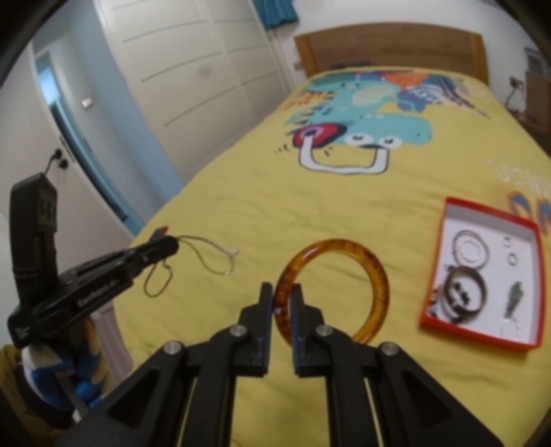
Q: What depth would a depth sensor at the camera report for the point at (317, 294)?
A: 28.9 centimetres
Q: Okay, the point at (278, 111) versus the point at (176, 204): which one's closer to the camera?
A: The point at (176, 204)
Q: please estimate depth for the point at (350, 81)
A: 102.4 centimetres
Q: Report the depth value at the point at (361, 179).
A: 40.7 centimetres
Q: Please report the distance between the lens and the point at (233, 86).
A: 116.6 centimetres
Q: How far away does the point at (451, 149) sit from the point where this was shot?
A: 37.9 centimetres
